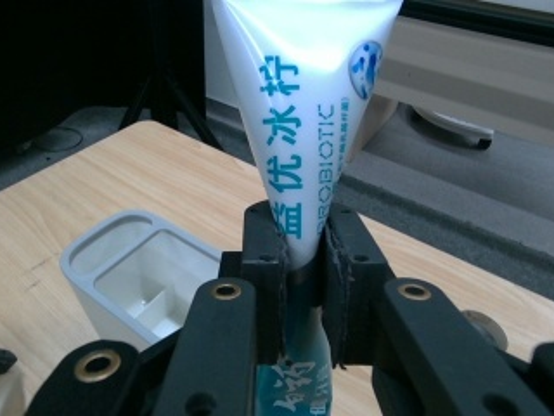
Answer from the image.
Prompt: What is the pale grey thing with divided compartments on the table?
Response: An open-topped divided holder

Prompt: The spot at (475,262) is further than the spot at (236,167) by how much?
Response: 27.7 in

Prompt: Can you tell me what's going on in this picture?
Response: A black gripper holds a white and teal toothpaste-style tube above a wooden table, with a pale open-topped container nearby.

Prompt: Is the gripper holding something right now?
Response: Yes, it is.

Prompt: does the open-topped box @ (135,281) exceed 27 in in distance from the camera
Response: no

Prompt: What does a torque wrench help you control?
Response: How tightly a bolt is fastened

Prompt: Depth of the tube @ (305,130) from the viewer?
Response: 3.0 in

